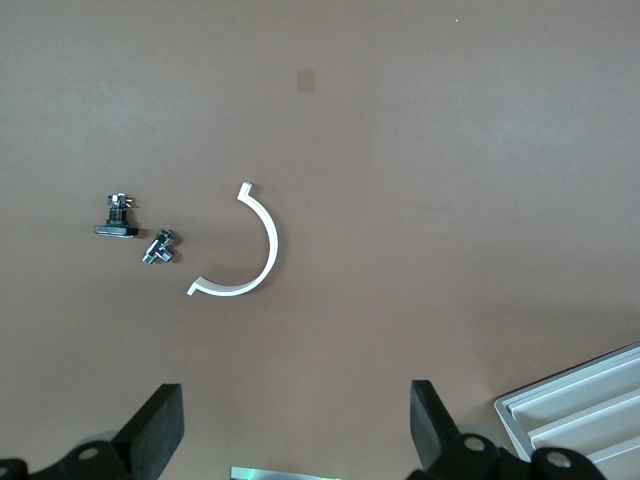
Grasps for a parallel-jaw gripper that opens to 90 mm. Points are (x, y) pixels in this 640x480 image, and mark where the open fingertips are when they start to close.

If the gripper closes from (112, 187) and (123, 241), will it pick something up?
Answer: Yes

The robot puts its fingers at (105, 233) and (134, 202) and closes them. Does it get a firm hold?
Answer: No

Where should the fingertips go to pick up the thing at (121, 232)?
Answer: [[97, 217], [141, 219]]

